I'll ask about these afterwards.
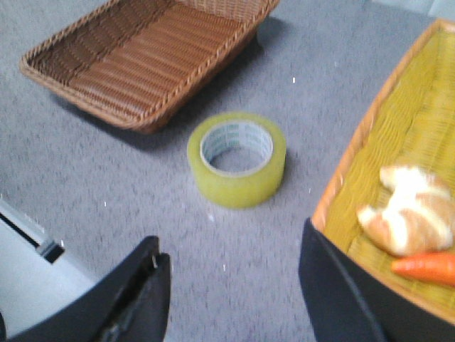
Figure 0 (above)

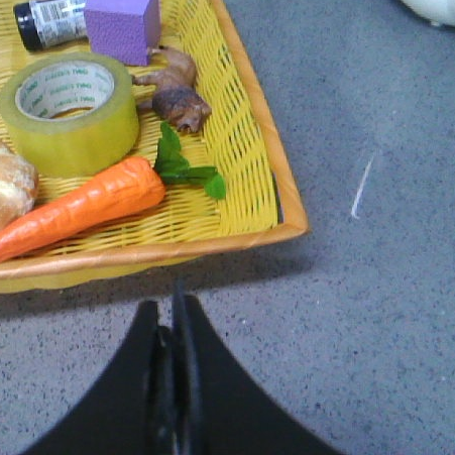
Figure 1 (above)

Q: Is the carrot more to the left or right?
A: left
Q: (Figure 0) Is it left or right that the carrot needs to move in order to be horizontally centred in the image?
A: left
